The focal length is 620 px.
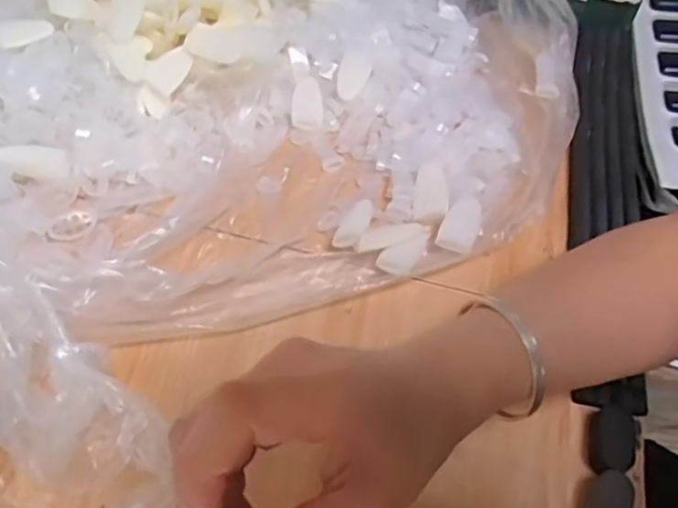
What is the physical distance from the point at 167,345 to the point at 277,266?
8.6 cm

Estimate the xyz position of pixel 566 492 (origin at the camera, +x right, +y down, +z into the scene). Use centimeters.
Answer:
(12.4, 13.1, 35.0)

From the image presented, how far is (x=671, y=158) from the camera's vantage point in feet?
1.707

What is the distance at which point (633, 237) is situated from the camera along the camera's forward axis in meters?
0.354

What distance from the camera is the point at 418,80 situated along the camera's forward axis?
496 mm

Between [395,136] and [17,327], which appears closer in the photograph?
[17,327]

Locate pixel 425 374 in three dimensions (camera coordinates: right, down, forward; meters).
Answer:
(0.034, 0.048, 0.251)

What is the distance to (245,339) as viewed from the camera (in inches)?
14.86

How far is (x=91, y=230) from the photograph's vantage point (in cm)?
39.8

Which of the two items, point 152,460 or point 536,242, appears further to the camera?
point 536,242

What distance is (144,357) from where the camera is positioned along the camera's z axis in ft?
1.199

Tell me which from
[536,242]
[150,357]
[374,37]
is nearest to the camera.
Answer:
[150,357]

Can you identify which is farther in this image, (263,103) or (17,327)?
(263,103)

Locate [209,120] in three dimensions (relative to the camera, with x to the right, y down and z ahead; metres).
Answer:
(-0.092, -0.095, 0.433)

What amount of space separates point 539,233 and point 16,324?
337 mm

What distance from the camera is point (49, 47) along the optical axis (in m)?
0.440

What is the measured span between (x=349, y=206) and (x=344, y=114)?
8.9 cm

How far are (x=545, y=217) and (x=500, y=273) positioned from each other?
56 millimetres

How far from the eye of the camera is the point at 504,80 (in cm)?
49.8

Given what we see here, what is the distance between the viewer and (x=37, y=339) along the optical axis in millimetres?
331

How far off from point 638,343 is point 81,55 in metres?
0.411

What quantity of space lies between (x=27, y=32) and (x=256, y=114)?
178 mm

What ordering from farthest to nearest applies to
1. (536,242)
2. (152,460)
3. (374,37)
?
(374,37), (536,242), (152,460)
